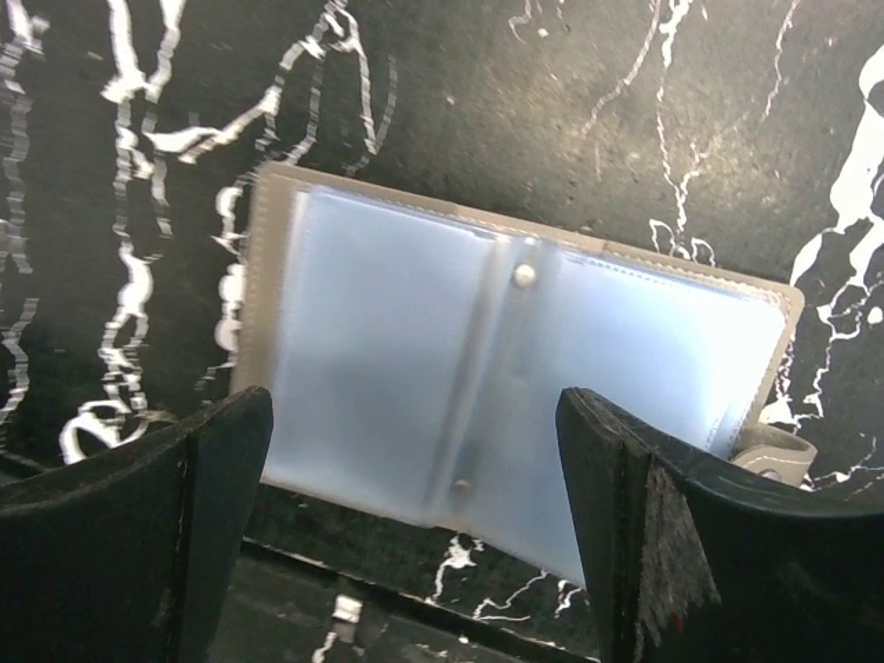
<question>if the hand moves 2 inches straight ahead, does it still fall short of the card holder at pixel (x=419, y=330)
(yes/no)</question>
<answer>No</answer>
